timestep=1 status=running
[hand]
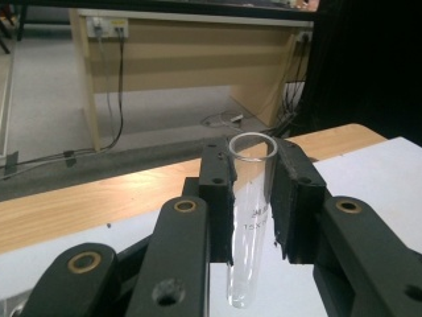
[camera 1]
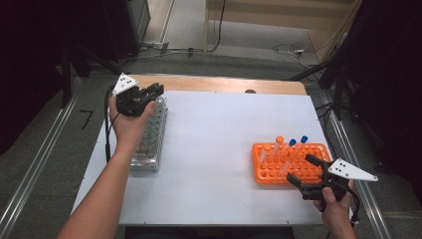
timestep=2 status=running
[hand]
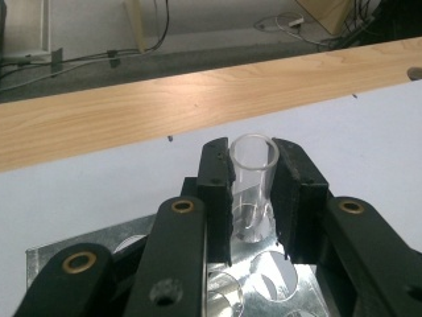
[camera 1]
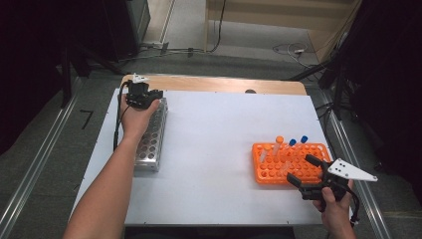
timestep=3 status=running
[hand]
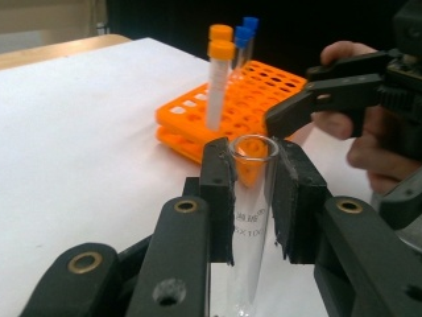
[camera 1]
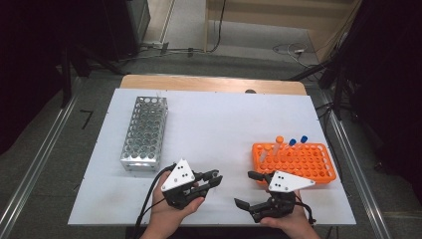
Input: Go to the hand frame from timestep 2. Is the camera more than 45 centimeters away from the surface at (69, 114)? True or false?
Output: False
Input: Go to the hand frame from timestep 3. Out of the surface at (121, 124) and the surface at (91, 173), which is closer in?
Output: The surface at (91, 173)
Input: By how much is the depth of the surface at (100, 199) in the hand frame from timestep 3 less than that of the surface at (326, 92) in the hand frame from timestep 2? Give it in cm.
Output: 7 centimeters
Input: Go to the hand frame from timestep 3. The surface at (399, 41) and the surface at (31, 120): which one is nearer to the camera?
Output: The surface at (399, 41)
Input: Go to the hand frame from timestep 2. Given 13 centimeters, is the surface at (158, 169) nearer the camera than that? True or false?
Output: False
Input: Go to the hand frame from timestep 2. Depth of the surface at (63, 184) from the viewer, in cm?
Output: 21 centimeters
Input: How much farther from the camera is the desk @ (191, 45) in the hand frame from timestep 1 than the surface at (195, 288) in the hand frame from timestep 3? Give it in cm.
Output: 143 centimeters
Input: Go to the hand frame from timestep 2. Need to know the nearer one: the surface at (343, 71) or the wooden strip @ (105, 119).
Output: The wooden strip @ (105, 119)
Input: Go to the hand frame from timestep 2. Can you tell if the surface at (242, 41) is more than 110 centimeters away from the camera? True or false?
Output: True
